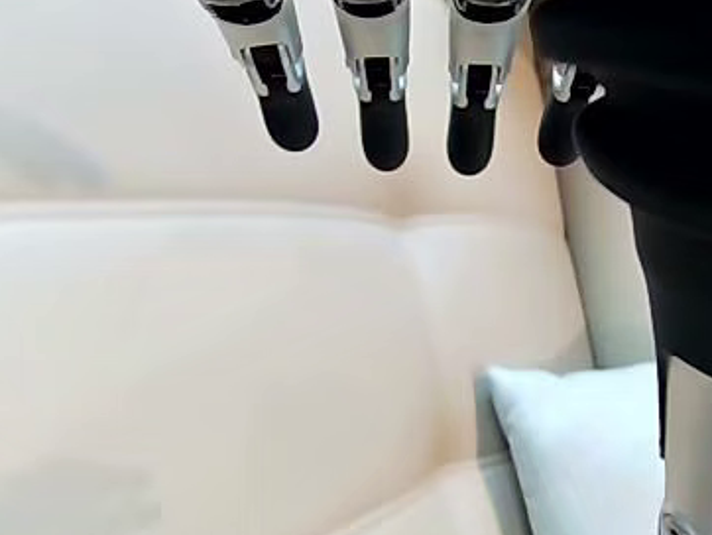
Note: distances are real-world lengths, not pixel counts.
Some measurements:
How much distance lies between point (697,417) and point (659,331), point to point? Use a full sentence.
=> The distance separating point (697,417) and point (659,331) is roughly 1.0 centimeters.
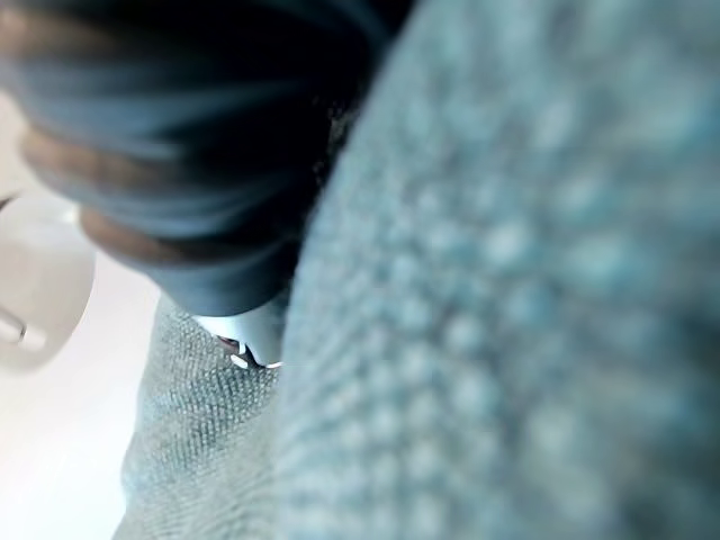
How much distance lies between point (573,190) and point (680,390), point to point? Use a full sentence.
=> The distance separating point (573,190) and point (680,390) is roughly 1.9 centimeters.
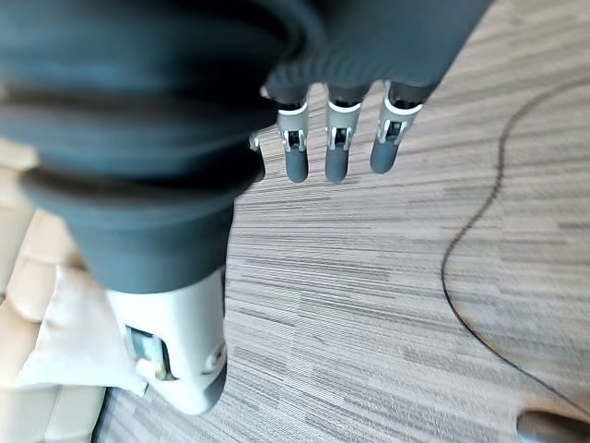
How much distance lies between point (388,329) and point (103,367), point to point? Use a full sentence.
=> The distance separating point (388,329) and point (103,367) is roughly 96.7 centimeters.
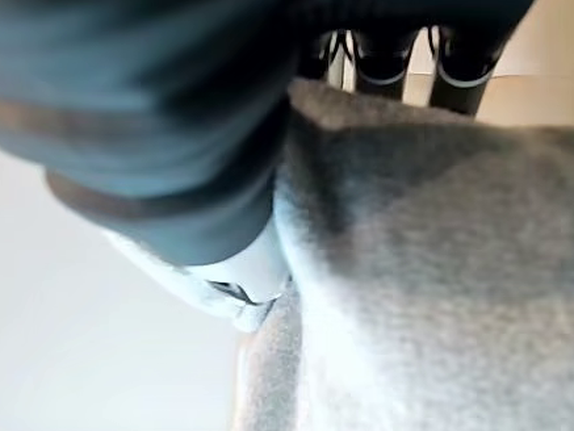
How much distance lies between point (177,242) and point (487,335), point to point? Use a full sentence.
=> The distance separating point (177,242) and point (487,335) is roughly 6.4 centimeters.
